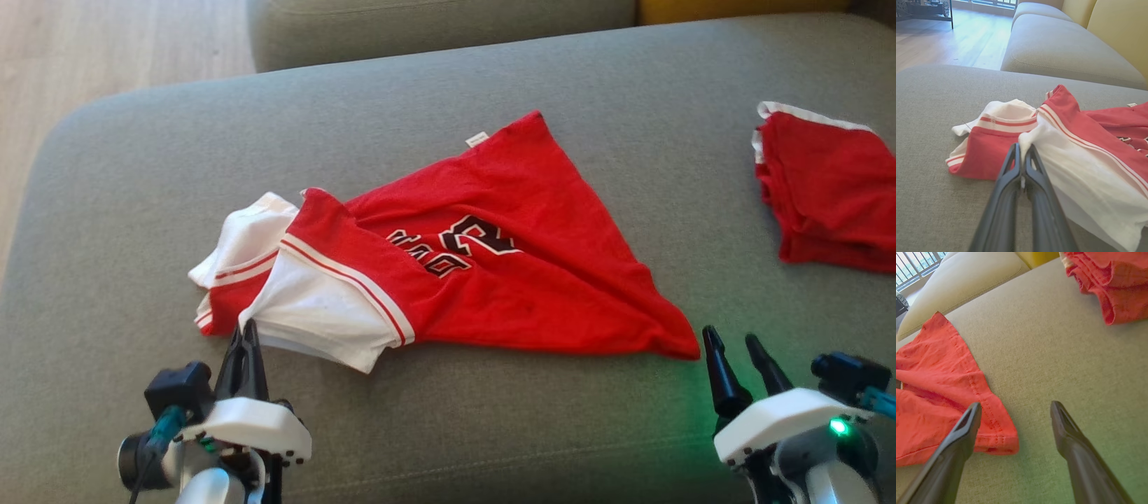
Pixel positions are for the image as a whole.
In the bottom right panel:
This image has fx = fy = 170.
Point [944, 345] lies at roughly 9.5 in from the camera.
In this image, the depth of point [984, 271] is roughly 23.4 in.
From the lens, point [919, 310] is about 24.5 in away.
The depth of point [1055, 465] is 4.6 in.
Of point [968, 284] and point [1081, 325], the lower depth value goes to point [1081, 325].
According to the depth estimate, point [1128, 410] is 4.7 in from the camera.
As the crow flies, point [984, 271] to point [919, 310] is 11.1 in.
